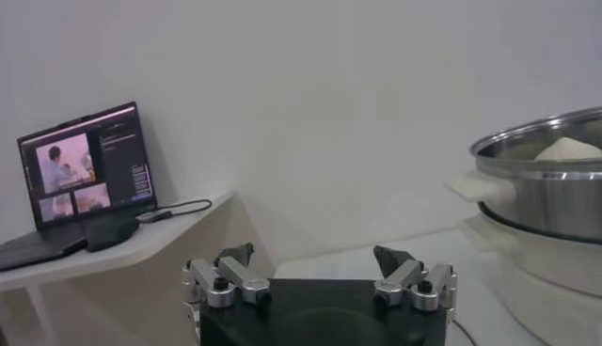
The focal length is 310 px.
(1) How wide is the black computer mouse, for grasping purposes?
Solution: Measured across, the black computer mouse comes to 0.083 m.
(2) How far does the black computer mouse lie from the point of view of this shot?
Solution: The depth at the black computer mouse is 0.480 m.
